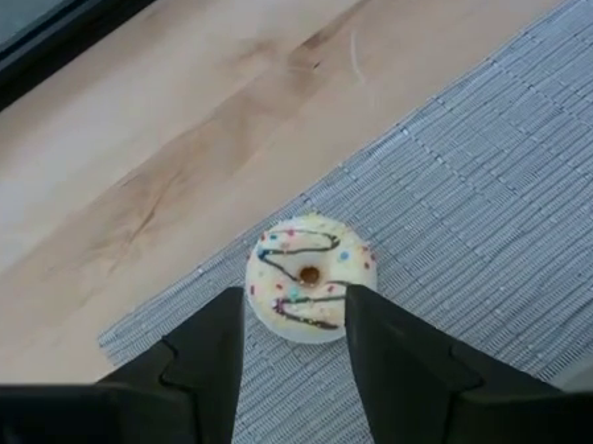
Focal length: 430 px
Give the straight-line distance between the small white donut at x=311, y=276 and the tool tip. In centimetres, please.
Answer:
Close to 4.6 cm.
